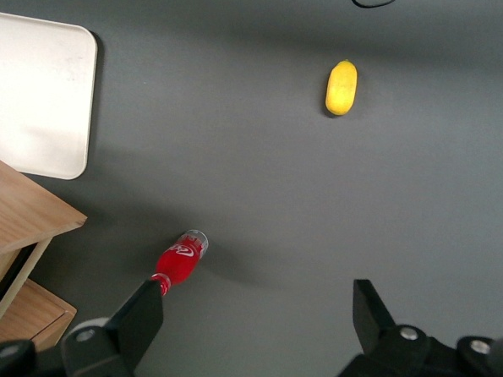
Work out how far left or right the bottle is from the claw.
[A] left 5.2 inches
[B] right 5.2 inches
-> [A]
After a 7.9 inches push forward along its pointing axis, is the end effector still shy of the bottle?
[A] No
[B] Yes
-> [B]
